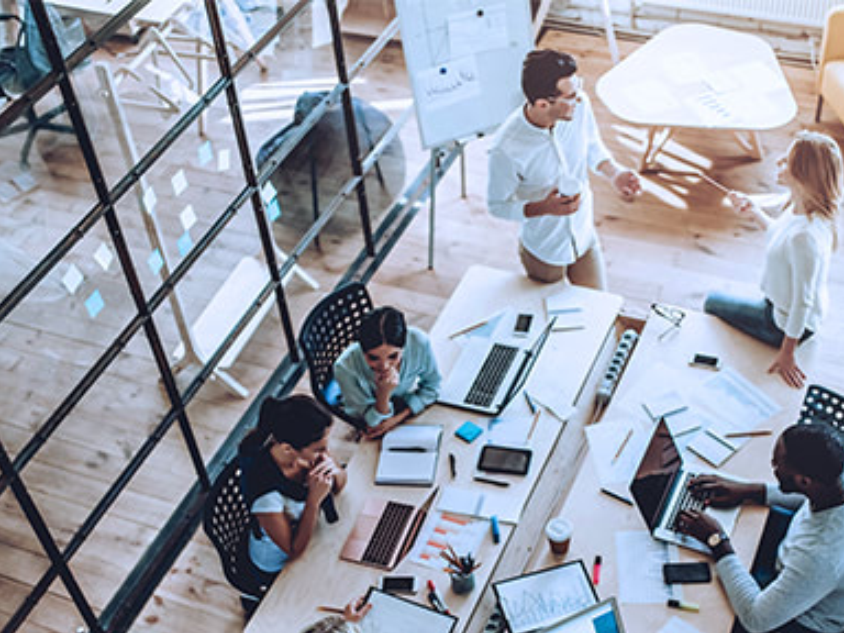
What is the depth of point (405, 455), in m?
3.87
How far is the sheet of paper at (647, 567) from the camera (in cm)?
350.4
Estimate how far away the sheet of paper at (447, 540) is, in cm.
363.1
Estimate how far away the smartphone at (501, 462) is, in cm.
385.5
